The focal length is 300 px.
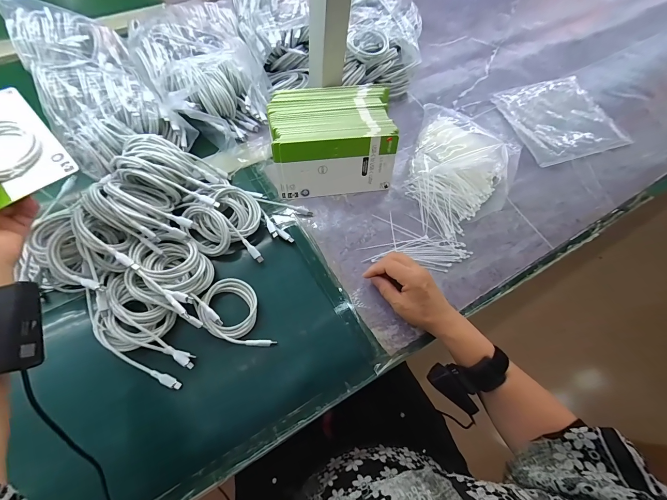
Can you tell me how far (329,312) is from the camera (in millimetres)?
434

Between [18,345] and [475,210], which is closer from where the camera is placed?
[18,345]

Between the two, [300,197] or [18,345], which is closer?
[18,345]

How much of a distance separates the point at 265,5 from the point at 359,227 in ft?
1.533

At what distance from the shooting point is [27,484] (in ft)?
1.086

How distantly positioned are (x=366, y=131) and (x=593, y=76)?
2.156 ft

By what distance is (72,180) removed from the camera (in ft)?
1.515

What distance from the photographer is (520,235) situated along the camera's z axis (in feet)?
1.648

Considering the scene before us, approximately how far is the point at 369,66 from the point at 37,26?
0.553 meters

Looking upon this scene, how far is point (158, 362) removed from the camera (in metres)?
0.391

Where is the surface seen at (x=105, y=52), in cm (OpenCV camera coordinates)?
(-39.3, -34.0, 51.1)

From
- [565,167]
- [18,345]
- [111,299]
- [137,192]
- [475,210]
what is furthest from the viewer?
[565,167]

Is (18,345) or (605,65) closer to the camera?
(18,345)

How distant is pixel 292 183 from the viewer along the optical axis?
481 mm

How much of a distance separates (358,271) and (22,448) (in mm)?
452

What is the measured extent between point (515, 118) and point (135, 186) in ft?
2.316

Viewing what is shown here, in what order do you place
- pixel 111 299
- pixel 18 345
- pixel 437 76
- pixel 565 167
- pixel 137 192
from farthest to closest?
pixel 437 76 → pixel 565 167 → pixel 137 192 → pixel 111 299 → pixel 18 345

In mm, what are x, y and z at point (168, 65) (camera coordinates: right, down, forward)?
(-267, -298, 479)

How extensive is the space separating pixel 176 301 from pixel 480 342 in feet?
1.293

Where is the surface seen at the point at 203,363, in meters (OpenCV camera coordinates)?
(-0.175, 0.153, 0.400)

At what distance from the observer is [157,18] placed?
532 mm

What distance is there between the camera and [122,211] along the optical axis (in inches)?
15.28

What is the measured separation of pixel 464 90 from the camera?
24.86 inches
